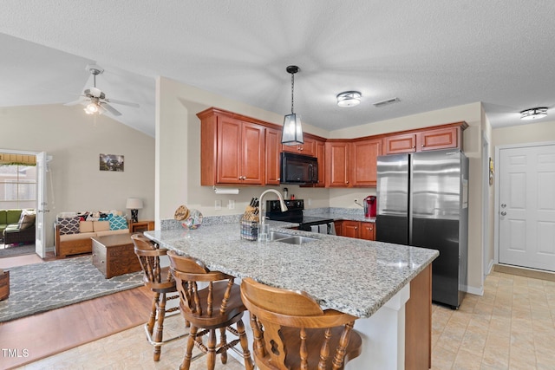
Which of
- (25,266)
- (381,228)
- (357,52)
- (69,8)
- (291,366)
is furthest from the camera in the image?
(25,266)

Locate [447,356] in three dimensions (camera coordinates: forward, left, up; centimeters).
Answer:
(203, -136, -138)

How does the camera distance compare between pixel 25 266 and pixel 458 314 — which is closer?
pixel 458 314

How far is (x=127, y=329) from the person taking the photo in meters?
2.43

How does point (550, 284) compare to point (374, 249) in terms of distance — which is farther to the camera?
point (550, 284)

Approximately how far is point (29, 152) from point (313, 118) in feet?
18.3

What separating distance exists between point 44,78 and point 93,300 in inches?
128

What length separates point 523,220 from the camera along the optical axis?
4215 millimetres

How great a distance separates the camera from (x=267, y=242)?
2.05 metres

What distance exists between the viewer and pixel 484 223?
3564 millimetres

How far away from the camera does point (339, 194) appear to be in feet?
15.6

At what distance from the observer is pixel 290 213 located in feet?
13.0

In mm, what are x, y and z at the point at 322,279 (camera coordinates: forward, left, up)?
(1185, -209, -442)

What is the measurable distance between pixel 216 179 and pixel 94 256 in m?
3.00

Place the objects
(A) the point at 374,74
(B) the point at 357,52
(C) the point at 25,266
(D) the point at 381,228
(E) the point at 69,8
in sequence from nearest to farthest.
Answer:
(E) the point at 69,8
(B) the point at 357,52
(A) the point at 374,74
(D) the point at 381,228
(C) the point at 25,266

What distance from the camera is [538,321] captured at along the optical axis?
8.40 feet

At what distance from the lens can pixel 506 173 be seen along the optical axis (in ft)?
14.3

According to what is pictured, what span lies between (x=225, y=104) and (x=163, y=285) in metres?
2.22

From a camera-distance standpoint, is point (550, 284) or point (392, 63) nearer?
point (392, 63)

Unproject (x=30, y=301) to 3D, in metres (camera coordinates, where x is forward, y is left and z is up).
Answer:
(2.94, 2.86, -1.35)

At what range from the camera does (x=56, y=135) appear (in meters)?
5.32

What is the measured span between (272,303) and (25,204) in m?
9.25

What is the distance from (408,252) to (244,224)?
1.24 m
